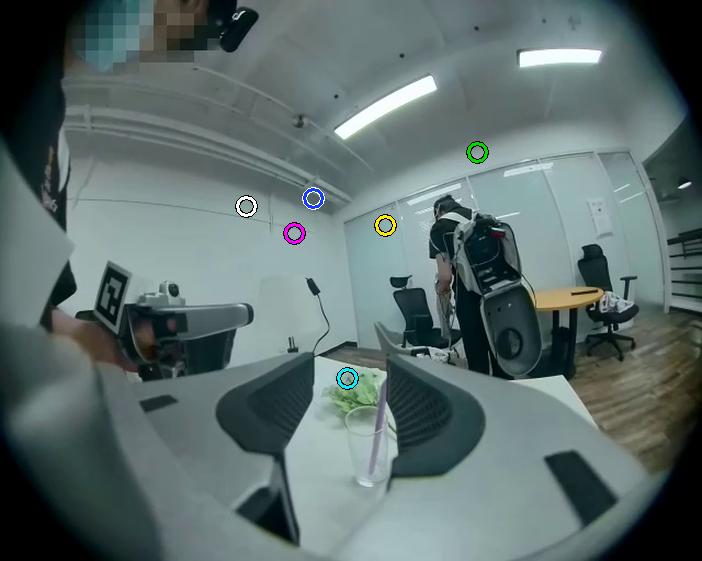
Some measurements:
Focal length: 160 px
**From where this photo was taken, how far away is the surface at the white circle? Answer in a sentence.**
The camera sees the surface at the white circle at a depth of 1.93 metres.

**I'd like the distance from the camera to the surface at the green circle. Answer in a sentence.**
The z-distance from the camera to the surface at the green circle is 1.63 metres.

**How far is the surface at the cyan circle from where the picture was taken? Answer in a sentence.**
Seen from the camera, the surface at the cyan circle lies at a depth of 0.39 metres.

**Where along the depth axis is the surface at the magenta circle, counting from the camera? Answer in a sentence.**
The distance from the camera to the surface at the magenta circle is 2.45 metres.

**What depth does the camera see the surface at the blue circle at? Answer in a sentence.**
The distance from the camera to the surface at the blue circle comes out to 2.85 metres.

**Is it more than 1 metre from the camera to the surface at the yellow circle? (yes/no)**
Yes.

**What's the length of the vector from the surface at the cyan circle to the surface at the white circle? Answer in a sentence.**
The 3D distance between the surface at the cyan circle and the surface at the white circle comes to 2.43 metres.

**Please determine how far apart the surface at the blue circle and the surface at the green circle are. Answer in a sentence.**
Taking depth into account, the surface at the blue circle and the surface at the green circle are 2.75 metres apart.

